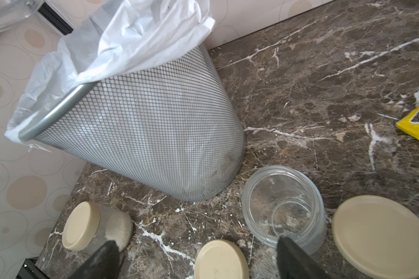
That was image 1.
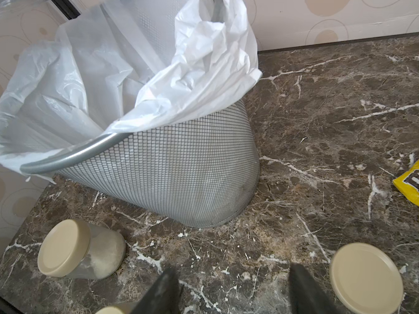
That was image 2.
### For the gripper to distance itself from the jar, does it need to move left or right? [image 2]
right

